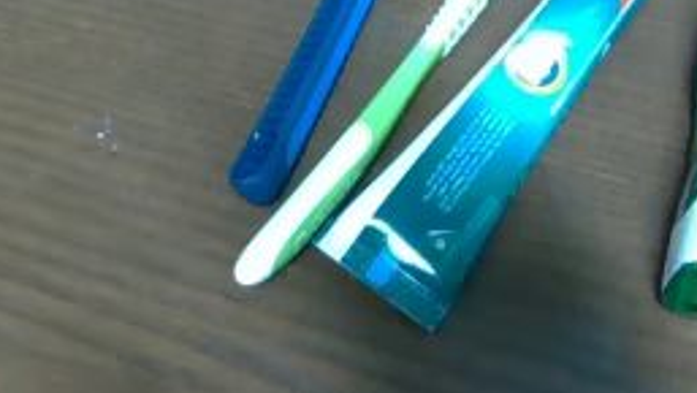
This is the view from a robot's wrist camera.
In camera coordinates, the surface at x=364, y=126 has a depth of 220 millimetres.
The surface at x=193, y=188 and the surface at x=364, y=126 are 46 millimetres apart.
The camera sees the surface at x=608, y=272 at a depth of 213 millimetres.
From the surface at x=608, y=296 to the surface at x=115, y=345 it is 115 millimetres.
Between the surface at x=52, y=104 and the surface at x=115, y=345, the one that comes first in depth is the surface at x=115, y=345.
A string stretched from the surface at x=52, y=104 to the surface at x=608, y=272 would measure 149 millimetres.
